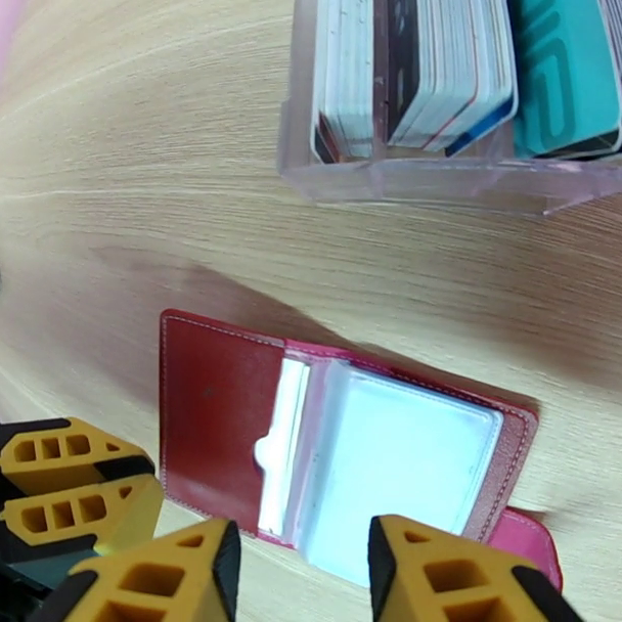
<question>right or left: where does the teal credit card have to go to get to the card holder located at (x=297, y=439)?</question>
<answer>left</answer>
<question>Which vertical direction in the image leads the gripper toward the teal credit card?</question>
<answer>up</answer>
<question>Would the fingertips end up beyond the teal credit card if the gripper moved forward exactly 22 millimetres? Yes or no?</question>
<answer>yes</answer>
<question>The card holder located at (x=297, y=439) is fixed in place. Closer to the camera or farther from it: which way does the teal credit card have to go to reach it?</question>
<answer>farther</answer>
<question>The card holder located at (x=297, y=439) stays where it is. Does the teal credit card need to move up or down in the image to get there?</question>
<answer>down</answer>
